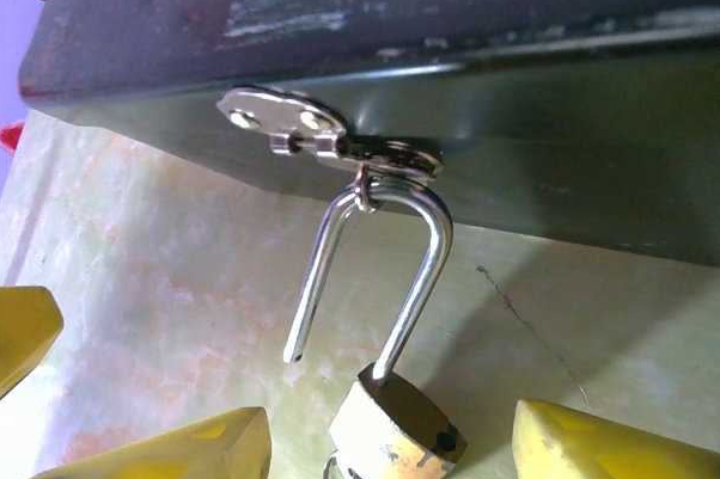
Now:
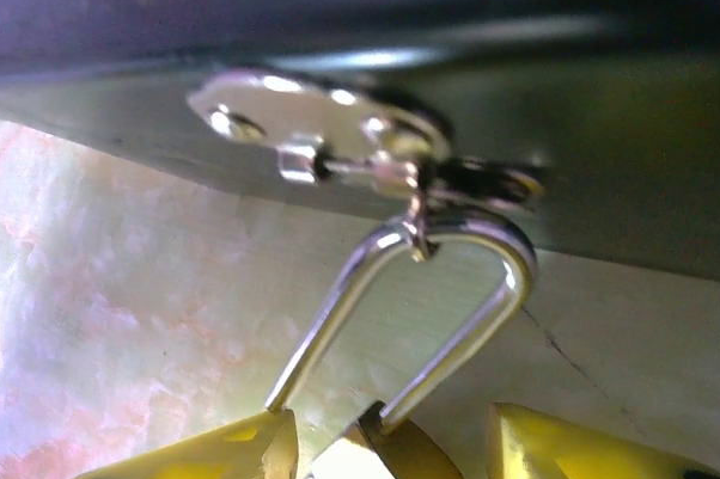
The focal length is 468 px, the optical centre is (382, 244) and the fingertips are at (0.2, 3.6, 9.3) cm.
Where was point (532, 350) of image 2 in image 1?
[494, 312]
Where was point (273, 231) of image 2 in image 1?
[302, 222]
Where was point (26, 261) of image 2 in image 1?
[109, 251]
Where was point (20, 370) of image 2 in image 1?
[100, 341]
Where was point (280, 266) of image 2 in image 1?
[306, 251]
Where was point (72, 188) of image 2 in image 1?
[148, 190]
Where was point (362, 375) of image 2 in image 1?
[365, 336]
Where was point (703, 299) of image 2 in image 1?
[624, 268]
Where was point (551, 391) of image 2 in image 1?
[508, 345]
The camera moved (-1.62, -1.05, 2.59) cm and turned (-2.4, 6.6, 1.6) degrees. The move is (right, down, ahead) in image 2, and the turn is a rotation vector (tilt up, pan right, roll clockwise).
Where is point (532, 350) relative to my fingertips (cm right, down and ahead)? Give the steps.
Same point in image 1: (494, 312)
Lens distortion: small
With the camera's turn undone = (494, 312) rotated by (2.4, -6.6, -1.6) degrees = (439, 289)
Shift in x = 439 - 532 = -93 px
Pixels from centre = 439 - 382 = 57 px
Depth = (focal length * move right - pixels from centre * move ahead) / shift = (468 * (-1.62) - 57 * 2.59) / (-93) = (-758.16 - 147.63) / (-93) = -905.79 / (-93) = 9.7 cm
Right of the camera = (x - centre x) * depth / focal length = (532 - 382) * 9.7 / 468 = 3.1 cm
Down from the camera = (y - centre y) * depth / focal length = (350 - 244) * 9.7 / 468 = 2.2 cm
From the fingertips = (right, down, depth) - fingertips = (3.1, 2.2, 9.7) - (0.2, 3.6, 9.3) = (2.9, -1.4, 0.4) cm
Between the fingers? maybe
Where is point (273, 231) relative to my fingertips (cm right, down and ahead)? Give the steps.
Same point in image 1: (302, 222)
Lens distortion: small
With the camera's turn undone = (302, 222) rotated by (2.4, -6.6, -1.6) degrees = (244, 204)
Shift in x = 244 - 273 = -29 px
Pixels from centre = 244 - 382 = -138 px
Depth = (focal length * move right - pixels from centre * move ahead) / shift = (468 * (-1.62) - (-138) * 2.59) / (-29) = (-758.16 - (-357.42)) / (-29) = -400.74 / (-29) = 13.8 cm
Right of the camera = (x - centre x) * depth / focal length = (273 - 382) * 13.8 / 468 = -3.2 cm
Down from the camera = (y - centre y) * depth / focal length = (231 - 244) * 13.8 / 468 = -0.4 cm
From the fingertips = (right, down, depth) - fingertips = (-3.2, -0.4, 13.8) - (0.2, 3.6, 9.3) = (-3.4, -4.0, 4.5) cm
Between the fingers? no
